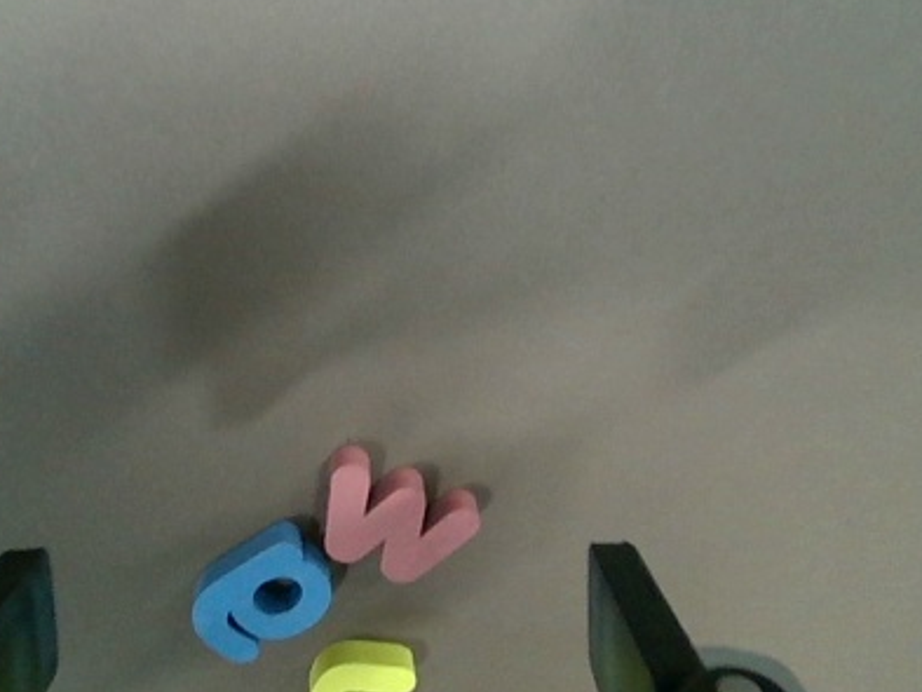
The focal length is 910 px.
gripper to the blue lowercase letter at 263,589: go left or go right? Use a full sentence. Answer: To bring the tool in line with the blue lowercase letter at 263,589, nudge it left.
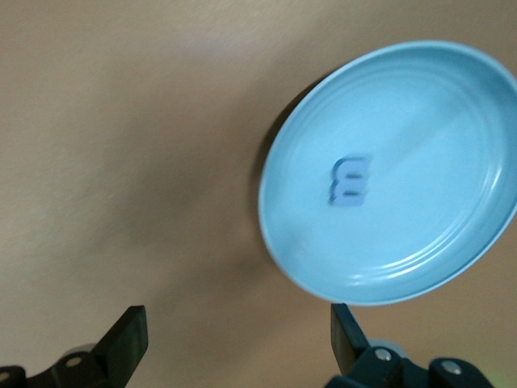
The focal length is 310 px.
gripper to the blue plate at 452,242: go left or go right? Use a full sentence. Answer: To bring the tool in line with the blue plate at 452,242, nudge it right.
